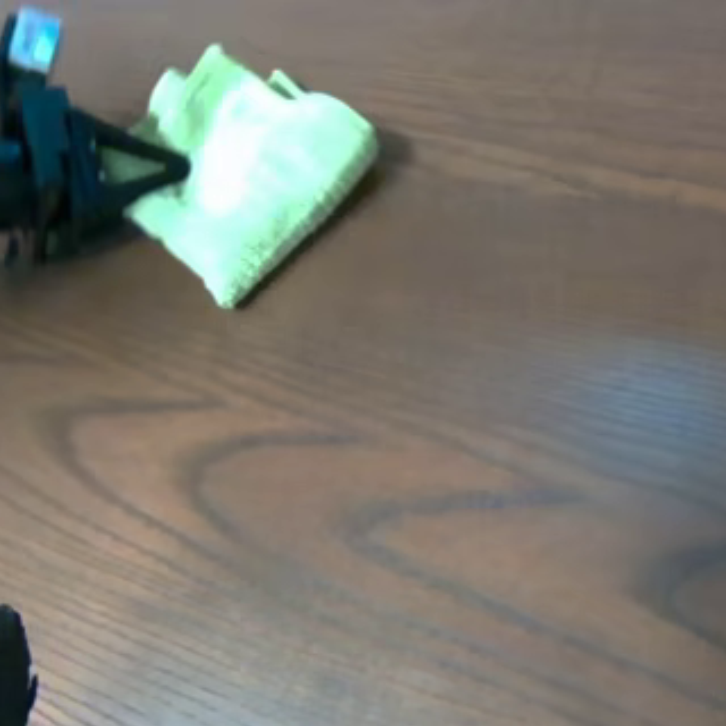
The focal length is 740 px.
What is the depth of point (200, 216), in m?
0.44
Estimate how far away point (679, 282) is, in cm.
38.4
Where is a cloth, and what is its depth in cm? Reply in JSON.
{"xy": [277, 144], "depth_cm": 44.3}
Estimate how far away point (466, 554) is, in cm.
34.1
